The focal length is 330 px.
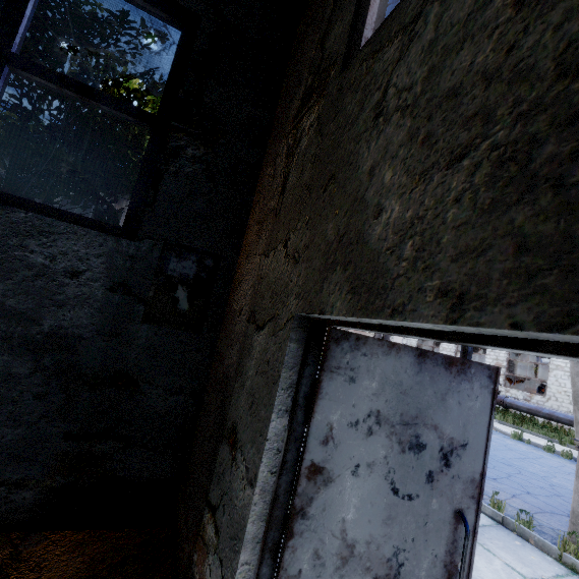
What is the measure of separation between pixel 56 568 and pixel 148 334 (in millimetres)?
1840

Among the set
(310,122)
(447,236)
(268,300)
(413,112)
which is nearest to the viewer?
(447,236)

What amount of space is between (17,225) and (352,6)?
3.12m

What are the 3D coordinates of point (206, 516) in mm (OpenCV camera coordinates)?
(-583, 1597, 2294)

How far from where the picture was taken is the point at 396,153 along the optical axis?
51.1 inches

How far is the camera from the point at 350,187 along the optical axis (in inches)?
62.3

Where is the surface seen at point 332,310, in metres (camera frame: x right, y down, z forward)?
(0.19, 0.09, 1.44)

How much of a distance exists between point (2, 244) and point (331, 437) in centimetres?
303

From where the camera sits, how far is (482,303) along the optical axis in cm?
78

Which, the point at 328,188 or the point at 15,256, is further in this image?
the point at 15,256

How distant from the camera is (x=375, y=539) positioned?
5.80ft

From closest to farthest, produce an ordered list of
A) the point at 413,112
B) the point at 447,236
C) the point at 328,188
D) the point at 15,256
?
the point at 447,236
the point at 413,112
the point at 328,188
the point at 15,256

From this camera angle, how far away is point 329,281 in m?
1.53

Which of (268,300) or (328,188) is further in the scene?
(268,300)

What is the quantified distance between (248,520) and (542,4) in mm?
2273

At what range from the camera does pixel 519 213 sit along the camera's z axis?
29.9 inches

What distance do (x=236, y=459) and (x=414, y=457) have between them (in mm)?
1073

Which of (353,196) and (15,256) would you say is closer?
(353,196)

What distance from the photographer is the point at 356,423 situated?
70.6 inches

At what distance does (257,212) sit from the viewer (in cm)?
327

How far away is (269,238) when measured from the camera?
8.72ft

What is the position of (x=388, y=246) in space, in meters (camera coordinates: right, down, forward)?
(0.36, -0.16, 1.19)

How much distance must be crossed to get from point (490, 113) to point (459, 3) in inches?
23.7
